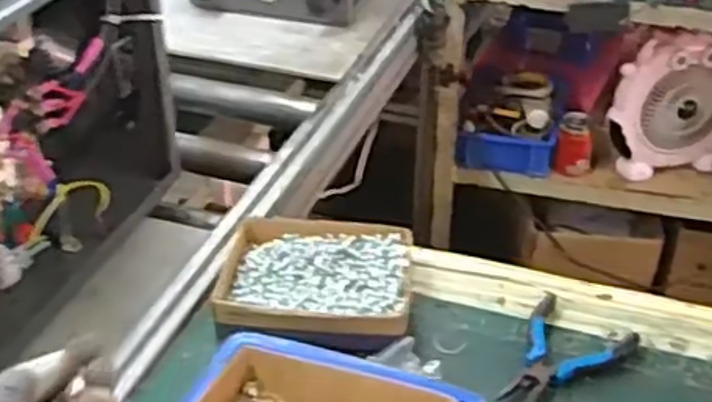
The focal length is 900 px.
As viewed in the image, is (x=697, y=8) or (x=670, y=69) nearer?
(x=697, y=8)

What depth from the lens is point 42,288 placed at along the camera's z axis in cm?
90.7

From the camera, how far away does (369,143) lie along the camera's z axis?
1827 mm

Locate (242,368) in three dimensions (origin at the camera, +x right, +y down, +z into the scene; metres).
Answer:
(-0.087, 0.128, 0.686)

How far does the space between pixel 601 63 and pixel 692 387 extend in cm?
155.3

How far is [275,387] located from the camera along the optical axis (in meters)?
0.695

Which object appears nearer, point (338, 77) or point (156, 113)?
point (156, 113)

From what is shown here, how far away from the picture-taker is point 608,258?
6.457 ft

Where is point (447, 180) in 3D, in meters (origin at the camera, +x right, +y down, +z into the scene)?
(0.197, -0.044, 1.947)

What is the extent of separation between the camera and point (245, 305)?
821 millimetres

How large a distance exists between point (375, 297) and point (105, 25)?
380 mm

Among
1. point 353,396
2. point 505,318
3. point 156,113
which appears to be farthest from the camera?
point 156,113

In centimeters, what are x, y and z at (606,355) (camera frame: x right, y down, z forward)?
(22.2, 13.7, 79.6)

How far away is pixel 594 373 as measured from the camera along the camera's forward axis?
80.0cm

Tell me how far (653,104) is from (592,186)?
20.9 cm

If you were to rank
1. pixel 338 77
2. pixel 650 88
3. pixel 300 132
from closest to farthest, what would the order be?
pixel 300 132 → pixel 338 77 → pixel 650 88

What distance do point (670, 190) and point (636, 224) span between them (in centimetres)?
27.1

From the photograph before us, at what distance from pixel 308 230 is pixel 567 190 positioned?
1104mm

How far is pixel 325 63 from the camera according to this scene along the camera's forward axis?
4.408 ft

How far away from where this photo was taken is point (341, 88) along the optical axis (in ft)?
4.316

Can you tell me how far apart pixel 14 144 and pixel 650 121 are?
4.423 feet

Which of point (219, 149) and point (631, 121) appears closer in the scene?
point (219, 149)

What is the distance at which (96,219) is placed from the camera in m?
0.947
